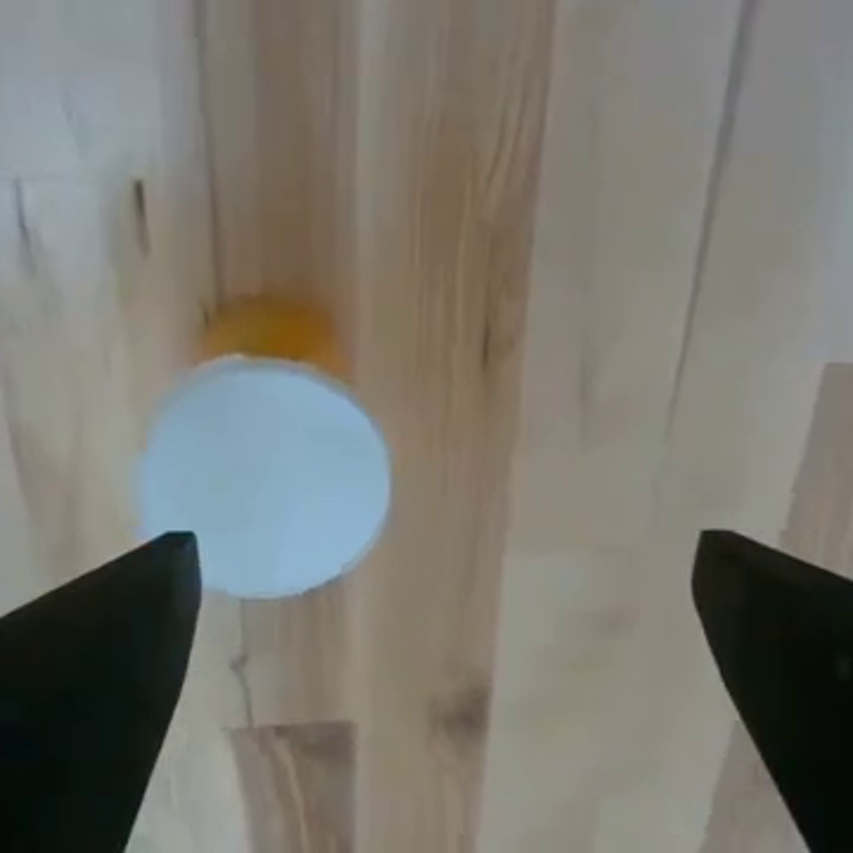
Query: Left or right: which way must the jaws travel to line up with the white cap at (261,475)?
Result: left
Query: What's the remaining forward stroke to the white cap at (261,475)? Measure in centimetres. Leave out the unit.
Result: 2.6
